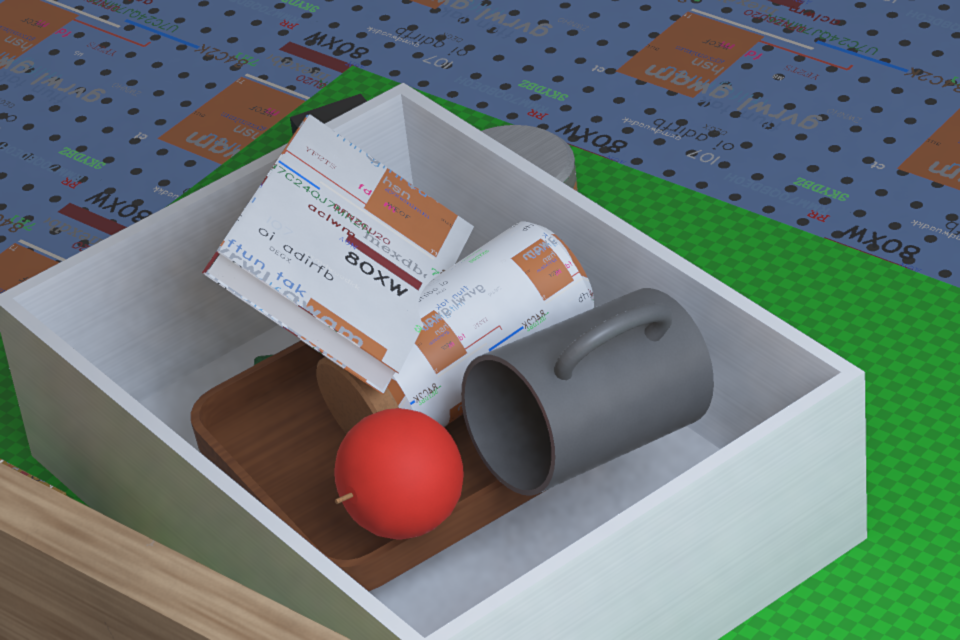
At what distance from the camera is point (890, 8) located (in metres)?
3.396

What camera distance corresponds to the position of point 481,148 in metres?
1.717

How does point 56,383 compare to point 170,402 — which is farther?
point 170,402

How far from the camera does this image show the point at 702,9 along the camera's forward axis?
343.3 cm

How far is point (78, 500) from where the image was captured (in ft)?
5.508

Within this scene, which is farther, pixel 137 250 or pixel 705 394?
pixel 137 250

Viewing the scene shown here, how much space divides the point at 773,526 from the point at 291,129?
572 millimetres

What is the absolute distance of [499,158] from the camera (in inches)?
67.13

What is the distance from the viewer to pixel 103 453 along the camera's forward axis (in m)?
1.611

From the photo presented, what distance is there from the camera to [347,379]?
1576 mm

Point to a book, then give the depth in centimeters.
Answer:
(339, 252), 159.6 centimeters

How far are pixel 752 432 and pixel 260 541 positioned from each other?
10.28 inches

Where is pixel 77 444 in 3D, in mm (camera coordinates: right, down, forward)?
(-230, 71, 1640)

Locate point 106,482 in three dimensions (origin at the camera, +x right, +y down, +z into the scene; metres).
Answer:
(-0.212, 0.092, 1.630)

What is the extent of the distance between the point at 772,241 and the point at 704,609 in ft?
1.184

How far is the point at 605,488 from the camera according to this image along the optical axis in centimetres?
164.0

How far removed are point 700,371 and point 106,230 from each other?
173.9cm
